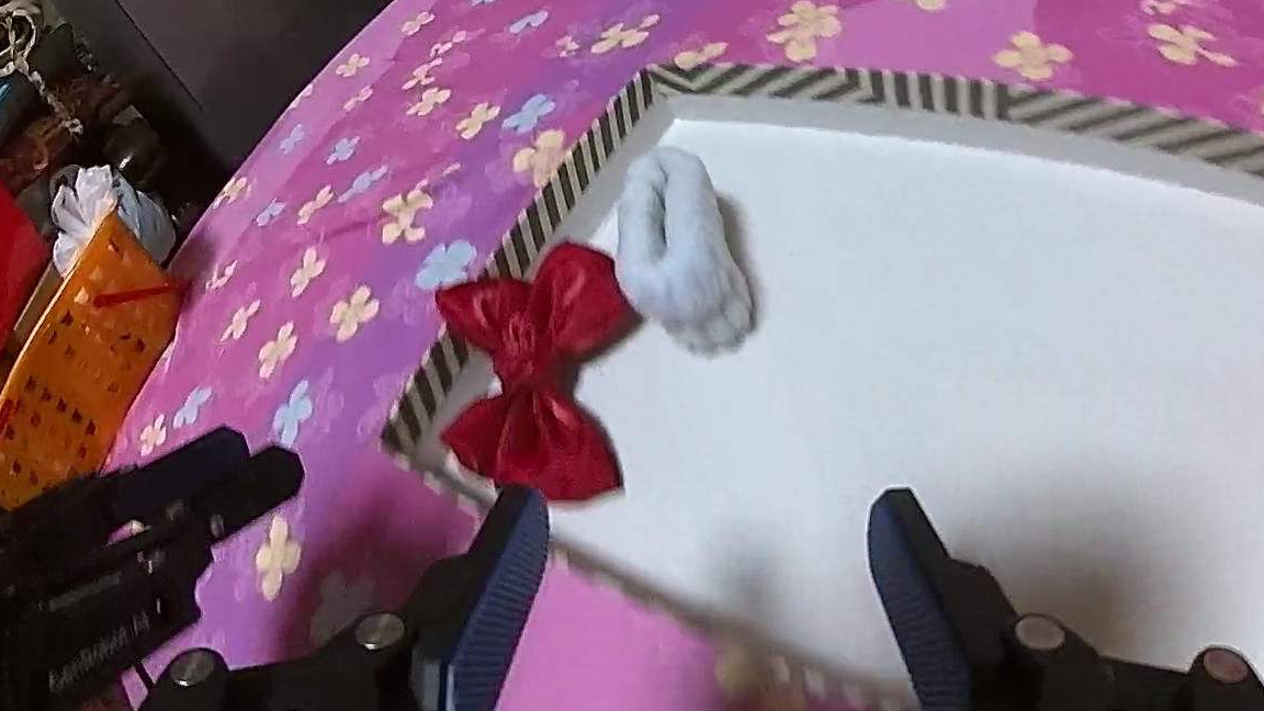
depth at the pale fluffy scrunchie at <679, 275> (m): 0.228
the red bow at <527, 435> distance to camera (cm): 23.9
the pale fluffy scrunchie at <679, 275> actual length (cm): 8.3
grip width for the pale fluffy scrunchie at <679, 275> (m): 0.040
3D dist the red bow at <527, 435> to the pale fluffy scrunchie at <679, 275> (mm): 81
